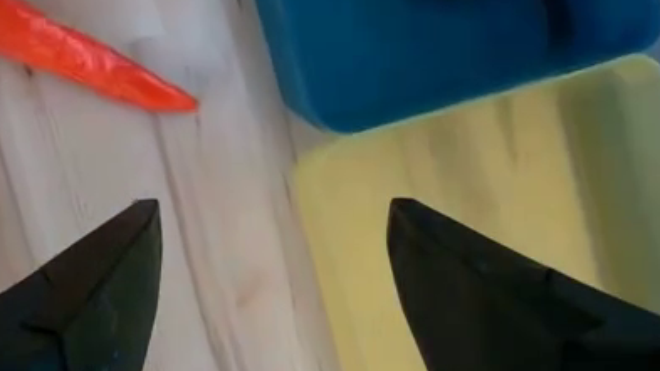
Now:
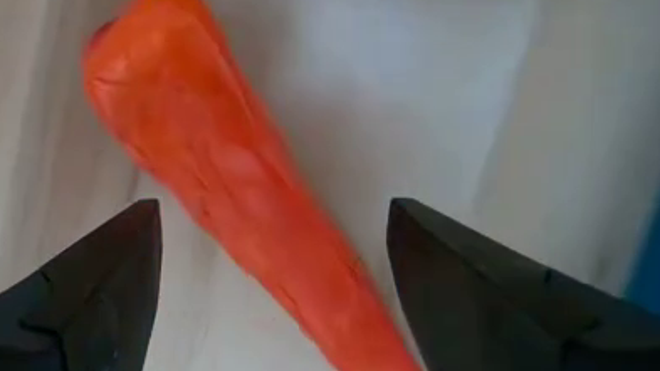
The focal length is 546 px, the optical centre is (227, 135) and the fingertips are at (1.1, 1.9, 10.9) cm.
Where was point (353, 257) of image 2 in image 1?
[91, 38]
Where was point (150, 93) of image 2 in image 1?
out of view
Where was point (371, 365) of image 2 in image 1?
[143, 91]
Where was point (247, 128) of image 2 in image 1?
out of view
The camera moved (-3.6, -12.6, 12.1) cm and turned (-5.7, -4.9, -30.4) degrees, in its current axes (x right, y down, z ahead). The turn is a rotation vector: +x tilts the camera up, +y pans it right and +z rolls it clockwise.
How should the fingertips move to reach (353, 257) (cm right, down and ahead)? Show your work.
Same point in image 1: (91, 38)
Lens distortion: small
Corrected for the turn = (91, 38) rotated by (5.7, 4.9, 30.4) degrees = (217, -60)
Parallax in y = -60 − 257 = -317 px
Pixels from centre = -60 − 135 = -195 px
Depth = (focal length × move down − pixels from centre × move ahead) / parallax = (546 × (-12.6) − (-195) × 12.1) / (-317) = (-6879.6 − (-2359.5)) / (-317) = -4520.1 / (-317) = 14.3 cm
Right of the camera = (x − centre x) × depth / focal length = (353 − 227) × 14.3 / 546 = 3.3 cm
Down from the camera = (y − centre y) × depth / focal length = (257 − 135) × 14.3 / 546 = 3.2 cm
Offset = (right, down, depth) − fingertips = (3.3, 3.2, 14.3) − (1.1, 1.9, 10.9) = (2.2, 1.3, 3.4) cm
If I closed now, would that point be between the fingertips? no
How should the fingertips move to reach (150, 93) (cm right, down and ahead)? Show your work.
Same point in image 1: out of view, so can't triangulate
Estimated depth ≈ 12.0 cm
Right of the camera = (x − centre x) × depth / focal length = (150 − 227) × 12.0 / 546 = -1.7 cm
Down from the camera = (y − centre y) × depth / focal length = (93 − 135) × 12.0 / 546 = -0.9 cm
Offset = (right, down, depth) − fingertips = (-1.7, -0.9, 12.0) − (1.1, 1.9, 10.9) = (-2.8, -2.8, 1.1) cm
If I closed now, would that point be between the fingertips? no
